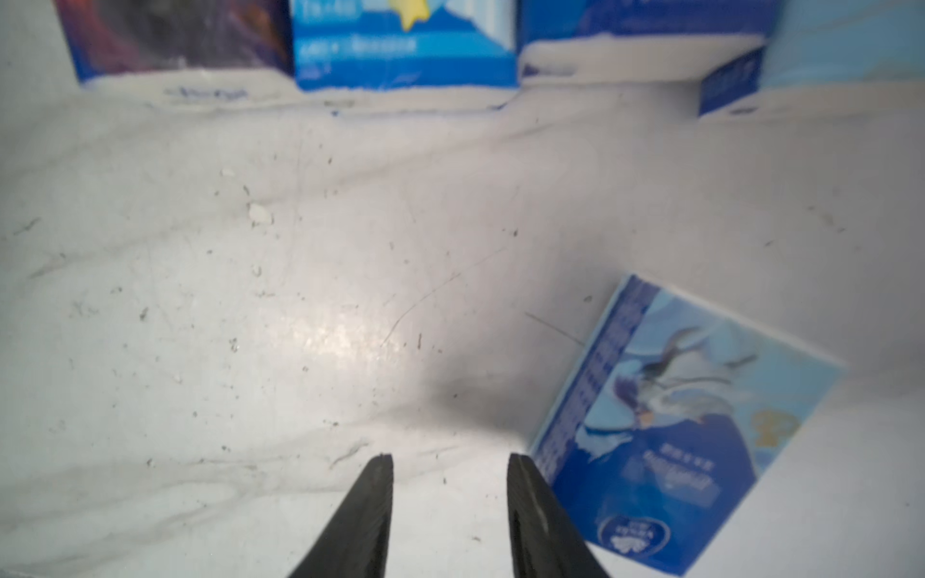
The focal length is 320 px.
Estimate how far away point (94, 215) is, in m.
0.115
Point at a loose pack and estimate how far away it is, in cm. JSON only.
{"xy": [675, 425], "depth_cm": 8.5}
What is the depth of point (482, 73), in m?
0.073
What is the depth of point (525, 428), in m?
0.121
